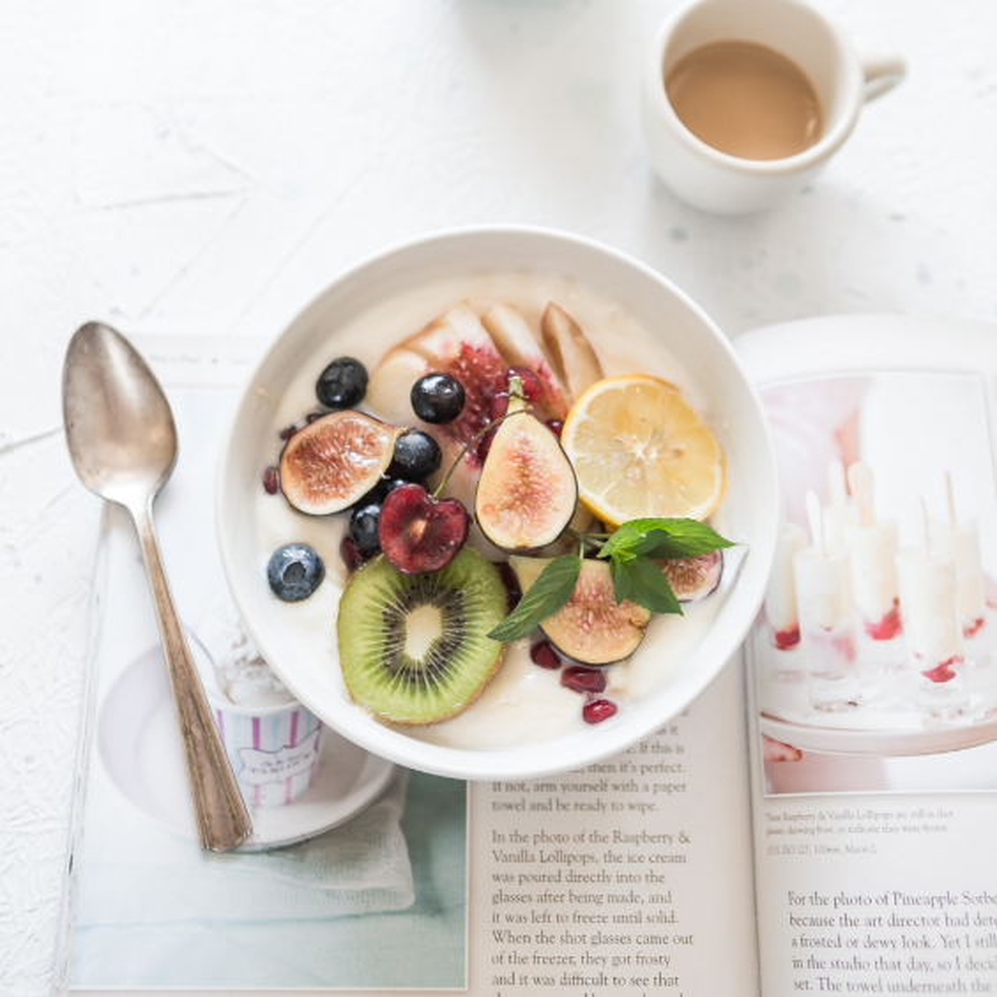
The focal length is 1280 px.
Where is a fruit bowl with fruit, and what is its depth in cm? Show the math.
Location: (497, 504)
Opposite edges: (232, 584), (762, 425)
Span in the image = √((762 - 232)² + (584 - 425)²) = 553 px
Physical span ≈ 16.5 cm
Depth = focal length · physical span / span in the image = 1280 · 16.5 / 553 = 38.2 cm
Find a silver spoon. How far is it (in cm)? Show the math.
Location: (131, 476)
Opposite edges: (89, 322), (227, 847)
Span in the image = √((227 - 89)² + (847 - 322)²) = 543 px
Physical span ≈ 17.6 cm
Depth = focal length · physical span / span in the image = 1280 · 17.6 / 543 = 41.5 cm
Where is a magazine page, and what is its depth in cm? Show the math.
Location: (379, 822)
Opposite edges: (98, 700), (755, 966)
Span in the image = √((755 - 98)² + (966 - 700)²) = 709 px
Physical span ≈ 22.5 cm
Depth = focal length · physical span / span in the image = 1280 · 22.5 / 709 = 40.6 cm
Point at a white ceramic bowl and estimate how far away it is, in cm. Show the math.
Location: (471, 264)
Opposite edges: (243, 608), (741, 370)
Span in the image = √((741 - 243)² + (608 - 370)²) = 552 px
Physical span ≈ 16.5 cm
Depth = focal length · physical span / span in the image = 1280 · 16.5 / 552 = 38.3 cm
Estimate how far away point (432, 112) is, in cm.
45.1
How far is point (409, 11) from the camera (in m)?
0.46
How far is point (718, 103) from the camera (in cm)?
42.8
